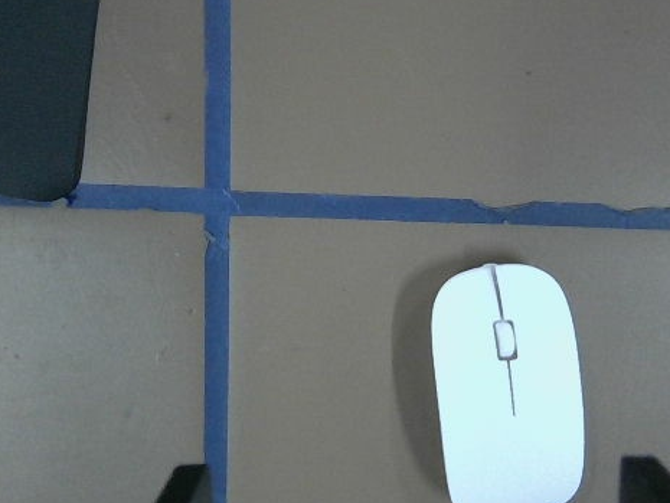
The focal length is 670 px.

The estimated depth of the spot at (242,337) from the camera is twenty-eight centimetres.
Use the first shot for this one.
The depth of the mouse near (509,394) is twenty-six centimetres.
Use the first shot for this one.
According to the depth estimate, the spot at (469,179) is twenty-seven centimetres from the camera.
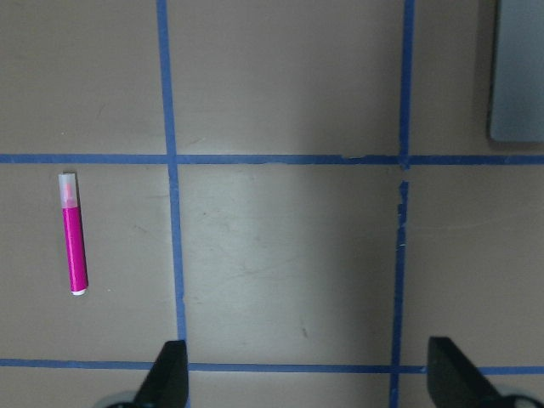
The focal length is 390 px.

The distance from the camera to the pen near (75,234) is forty-two centimetres.
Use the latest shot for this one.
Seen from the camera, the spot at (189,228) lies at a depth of forty-three centimetres.
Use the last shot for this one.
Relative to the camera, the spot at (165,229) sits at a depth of forty-three centimetres.
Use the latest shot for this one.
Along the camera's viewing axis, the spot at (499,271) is forty-three centimetres out.
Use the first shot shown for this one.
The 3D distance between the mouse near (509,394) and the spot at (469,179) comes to nine centimetres.
